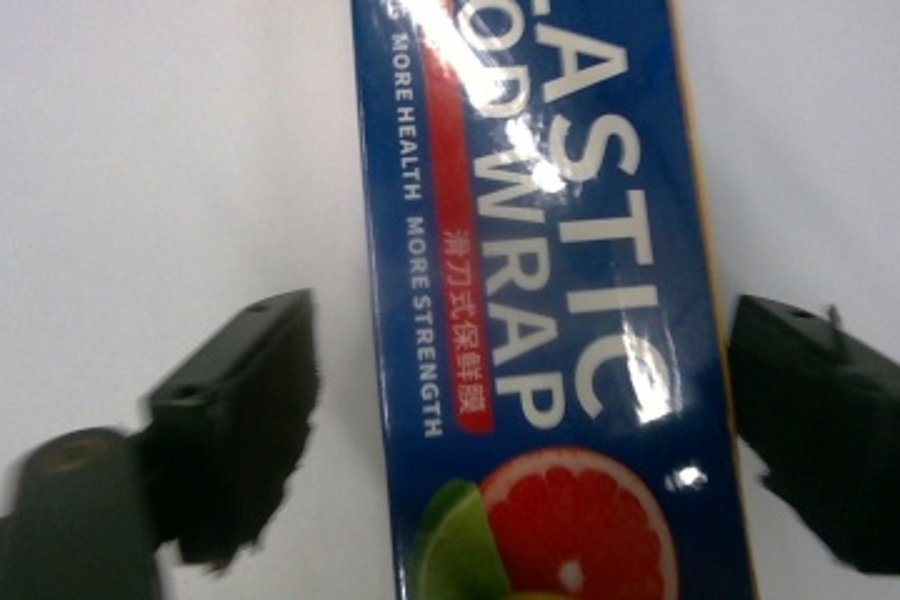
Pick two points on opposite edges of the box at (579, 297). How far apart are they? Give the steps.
Real size ≈ 5.5 cm
Edge pixels: (375, 315), (716, 286)
Size in pixels = √((716 - 375)² + (315 - 286)²) = 342 px
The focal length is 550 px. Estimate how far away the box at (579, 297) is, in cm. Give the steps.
Depth = focal length · real size / size in pixels = 550 · 5.5 / 342 = 8.8 cm
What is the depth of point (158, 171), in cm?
13.1
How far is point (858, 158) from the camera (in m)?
0.14
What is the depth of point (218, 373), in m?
0.07
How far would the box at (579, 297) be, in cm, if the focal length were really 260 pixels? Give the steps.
Depth = focal length · real size / size in pixels = 260 · 5.5 / 342 = 4.2 cm
